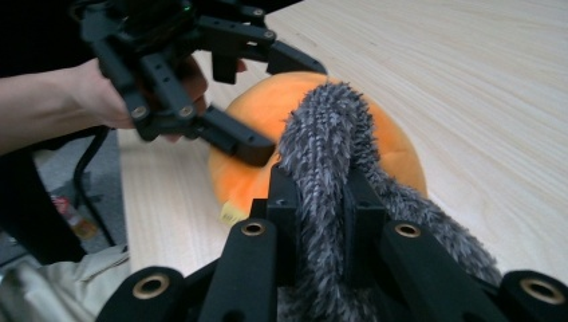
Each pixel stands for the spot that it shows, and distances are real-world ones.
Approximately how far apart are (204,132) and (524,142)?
0.248 m

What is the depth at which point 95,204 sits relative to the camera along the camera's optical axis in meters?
1.237

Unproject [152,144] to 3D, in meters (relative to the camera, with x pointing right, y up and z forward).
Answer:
(-0.146, 0.018, 0.322)

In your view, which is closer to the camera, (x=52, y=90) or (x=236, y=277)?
(x=236, y=277)

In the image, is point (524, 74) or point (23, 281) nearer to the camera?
point (524, 74)

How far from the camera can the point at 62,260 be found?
1.433 feet

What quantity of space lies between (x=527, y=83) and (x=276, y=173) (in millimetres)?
312

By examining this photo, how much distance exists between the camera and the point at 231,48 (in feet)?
0.621

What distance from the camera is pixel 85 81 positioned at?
0.215 metres

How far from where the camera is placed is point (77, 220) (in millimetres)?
1074

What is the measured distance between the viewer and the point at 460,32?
14.25 inches

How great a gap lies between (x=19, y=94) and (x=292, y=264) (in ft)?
0.960

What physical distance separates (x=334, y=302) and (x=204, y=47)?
0.174m

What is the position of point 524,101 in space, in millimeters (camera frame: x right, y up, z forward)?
(219, 54, 263)

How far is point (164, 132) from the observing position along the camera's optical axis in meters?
0.154

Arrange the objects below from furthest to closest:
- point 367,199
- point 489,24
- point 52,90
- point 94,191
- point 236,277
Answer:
point 94,191, point 489,24, point 52,90, point 367,199, point 236,277

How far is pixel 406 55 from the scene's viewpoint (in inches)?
13.73
